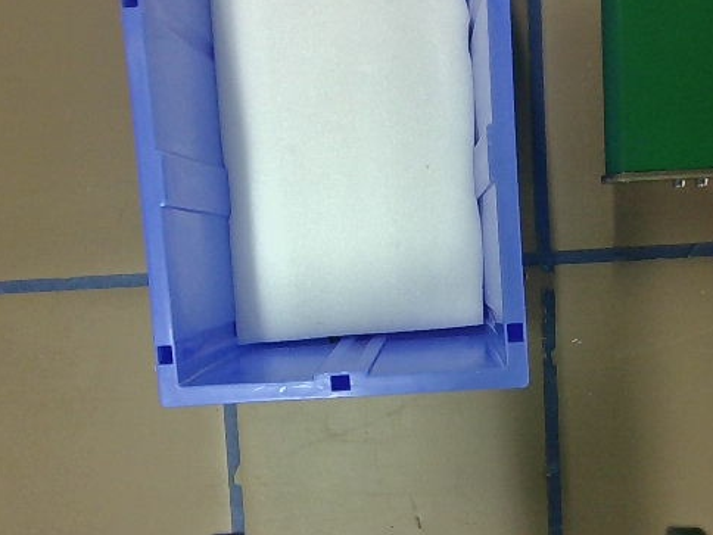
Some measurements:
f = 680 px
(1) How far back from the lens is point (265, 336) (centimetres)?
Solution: 46.5 cm.
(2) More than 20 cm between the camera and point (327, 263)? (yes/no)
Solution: Yes.
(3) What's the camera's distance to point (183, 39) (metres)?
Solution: 0.419 m.
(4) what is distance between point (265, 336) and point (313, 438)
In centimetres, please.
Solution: 9.5 cm.
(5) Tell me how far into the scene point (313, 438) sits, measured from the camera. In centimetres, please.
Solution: 50.5 cm.
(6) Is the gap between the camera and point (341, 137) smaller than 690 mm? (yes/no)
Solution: Yes.
